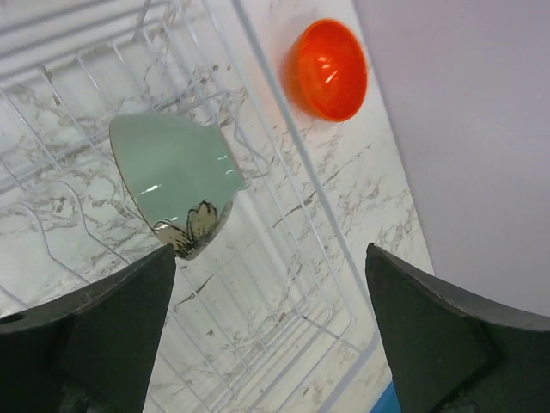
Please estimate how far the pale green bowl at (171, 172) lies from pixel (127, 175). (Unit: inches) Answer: Around 1.1 inches
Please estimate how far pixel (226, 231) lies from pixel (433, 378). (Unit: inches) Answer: Around 12.1 inches
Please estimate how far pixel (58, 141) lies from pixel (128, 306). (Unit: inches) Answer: Around 9.5 inches
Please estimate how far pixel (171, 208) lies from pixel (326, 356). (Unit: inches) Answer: Around 15.1 inches
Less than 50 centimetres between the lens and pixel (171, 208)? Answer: Yep
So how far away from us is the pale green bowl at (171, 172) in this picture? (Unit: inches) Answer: Around 8.5 inches
